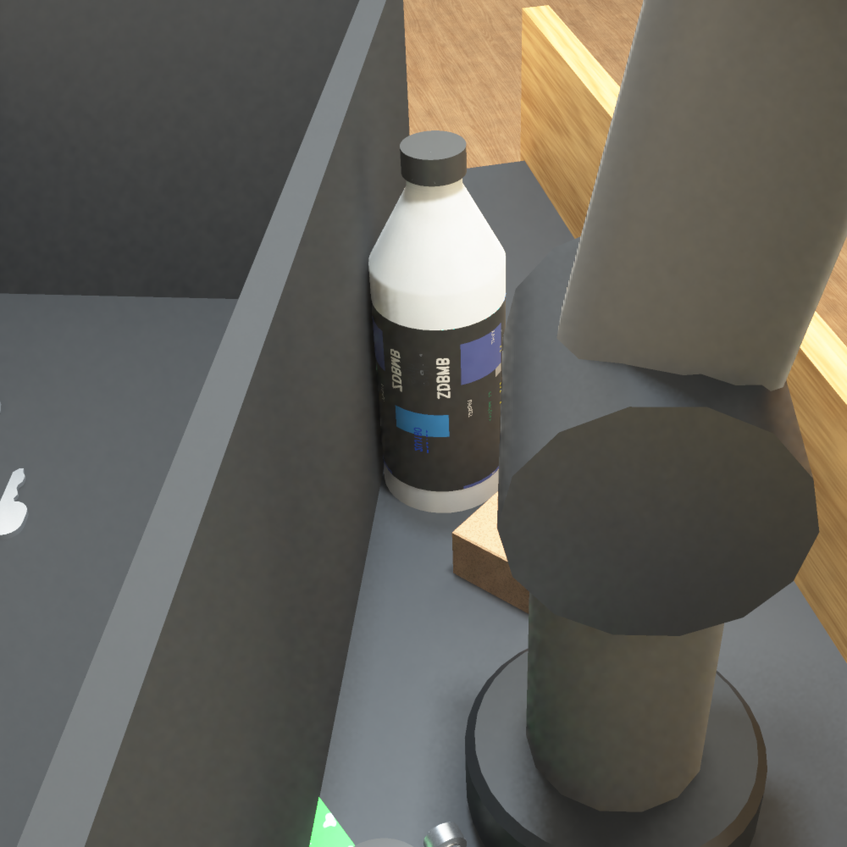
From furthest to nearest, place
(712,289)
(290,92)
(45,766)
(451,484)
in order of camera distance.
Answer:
(290,92) → (451,484) → (45,766) → (712,289)

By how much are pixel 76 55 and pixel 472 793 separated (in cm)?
48.5

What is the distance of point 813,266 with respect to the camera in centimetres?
32.0

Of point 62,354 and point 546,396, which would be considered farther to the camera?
point 62,354

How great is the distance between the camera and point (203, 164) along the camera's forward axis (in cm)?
75.4

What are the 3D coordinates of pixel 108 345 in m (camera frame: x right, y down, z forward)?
(-0.199, -0.049, 0.775)

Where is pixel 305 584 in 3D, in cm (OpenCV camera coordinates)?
(-4.5, 6.1, 46.5)

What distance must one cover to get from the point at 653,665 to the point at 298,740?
0.14 meters

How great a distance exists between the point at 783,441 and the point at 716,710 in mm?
201

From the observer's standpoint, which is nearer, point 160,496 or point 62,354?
point 160,496

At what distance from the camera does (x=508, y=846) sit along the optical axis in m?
0.47

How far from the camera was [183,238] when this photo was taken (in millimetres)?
788

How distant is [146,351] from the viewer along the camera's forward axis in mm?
769

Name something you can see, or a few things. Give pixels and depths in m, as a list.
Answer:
- bottle (438,333): 0.575 m

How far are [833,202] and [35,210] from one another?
23.65 inches

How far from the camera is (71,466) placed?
683 millimetres

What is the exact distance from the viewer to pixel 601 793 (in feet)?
1.49

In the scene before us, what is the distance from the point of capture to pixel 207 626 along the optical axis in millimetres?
331
